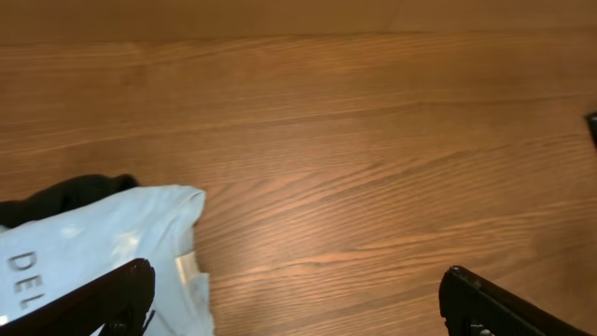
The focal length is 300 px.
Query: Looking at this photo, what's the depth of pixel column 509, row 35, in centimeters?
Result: Around 64.9 centimeters
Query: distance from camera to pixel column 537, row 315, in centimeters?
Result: Around 6.3 centimeters
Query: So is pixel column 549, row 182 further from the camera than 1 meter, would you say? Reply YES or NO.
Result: NO
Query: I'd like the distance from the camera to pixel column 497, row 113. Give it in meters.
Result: Around 0.568 meters
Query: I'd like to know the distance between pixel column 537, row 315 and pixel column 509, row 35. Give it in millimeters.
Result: Around 780 millimeters
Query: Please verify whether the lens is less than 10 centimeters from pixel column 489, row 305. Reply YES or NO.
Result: YES
